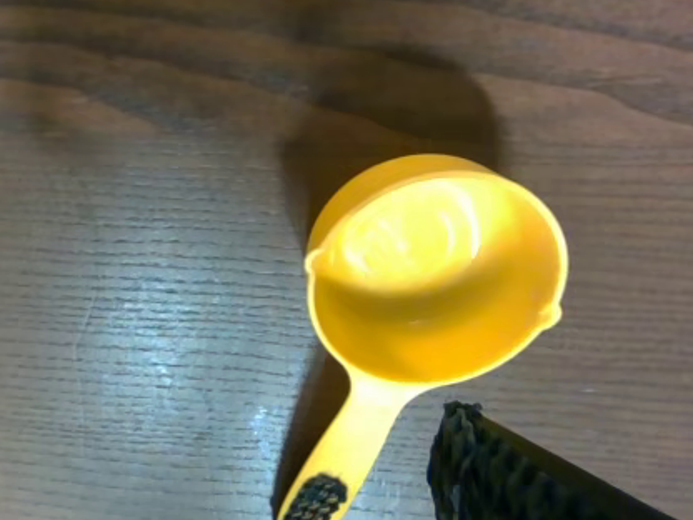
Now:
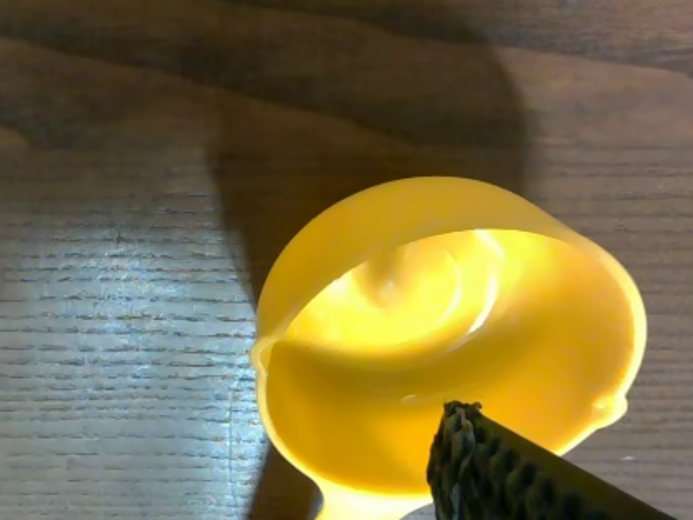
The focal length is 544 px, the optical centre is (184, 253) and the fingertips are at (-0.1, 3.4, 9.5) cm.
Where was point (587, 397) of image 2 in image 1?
[536, 309]
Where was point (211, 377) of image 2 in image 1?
[269, 306]
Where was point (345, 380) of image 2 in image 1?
[370, 308]
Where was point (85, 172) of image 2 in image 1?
[192, 150]
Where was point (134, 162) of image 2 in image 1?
[226, 145]
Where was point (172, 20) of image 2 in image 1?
[257, 51]
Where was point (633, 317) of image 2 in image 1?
[558, 247]
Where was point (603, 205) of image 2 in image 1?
[557, 187]
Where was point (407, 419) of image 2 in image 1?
[414, 337]
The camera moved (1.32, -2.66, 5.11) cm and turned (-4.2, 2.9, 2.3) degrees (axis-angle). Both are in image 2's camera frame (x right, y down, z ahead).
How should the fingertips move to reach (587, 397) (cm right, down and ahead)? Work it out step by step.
Same point in image 1: (536, 309)
Lens distortion: small
With the camera's turn undone = (536, 309) rotated by (4.2, -2.9, -2.3) degrees = (498, 255)
Shift in y = 255 - 397 = -142 px
Pixels from centre = 255 - 253 = 2 px
Depth = (focal length * move down - pixels from centre * move ahead) / shift = (544 * (-2.66) - 2 * 5.11) / (-142) = (-1447.04 - 10.22) / (-142) = -1457.26 / (-142) = 10.3 cm
Right of the camera = (x - centre x) * depth / focal length = (587 - 184) * 10.3 / 544 = 7.6 cm
Down from the camera = (y - centre y) * depth / focal length = (397 - 253) * 10.3 / 544 = 2.7 cm
From the fingertips = (right, down, depth) - fingertips = (7.6, 2.7, 10.3) - (-0.1, 3.4, 9.5) = (7.7, -0.7, 0.8) cm
Between the fingers? no
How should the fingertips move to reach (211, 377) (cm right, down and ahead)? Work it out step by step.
Same point in image 1: (269, 306)
Lens distortion: small
With the camera's turn undone = (269, 306) rotated by (4.2, -2.9, -2.3) degrees = (242, 263)
Shift in y = 263 - 377 = -114 px
Pixels from centre = 263 - 253 = 10 px
Depth = (focal length * move down - pixels from centre * move ahead) / shift = (544 * (-2.66) - 10 * 5.11) / (-114) = (-1447.04 - 51.1) / (-114) = -1498.14 / (-114) = 13.1 cm
Right of the camera = (x - centre x) * depth / focal length = (211 - 184) * 13.1 / 544 = 0.7 cm
Down from the camera = (y - centre y) * depth / focal length = (377 - 253) * 13.1 / 544 = 3.0 cm
From the fingertips = (right, down, depth) - fingertips = (0.7, 3.0, 13.1) - (-0.1, 3.4, 9.5) = (0.8, -0.4, 3.6) cm
Between the fingers? no
